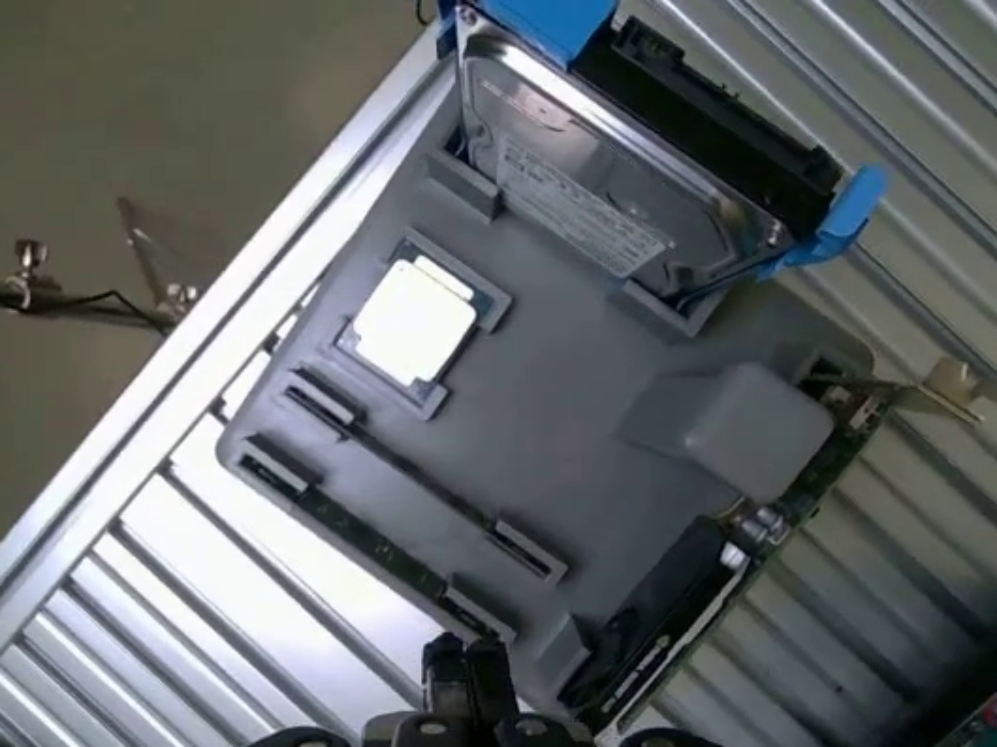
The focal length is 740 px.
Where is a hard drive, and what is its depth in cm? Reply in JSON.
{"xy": [621, 151], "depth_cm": 18.1}
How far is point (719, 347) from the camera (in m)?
0.314
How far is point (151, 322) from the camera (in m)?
0.737
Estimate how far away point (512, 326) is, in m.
0.322
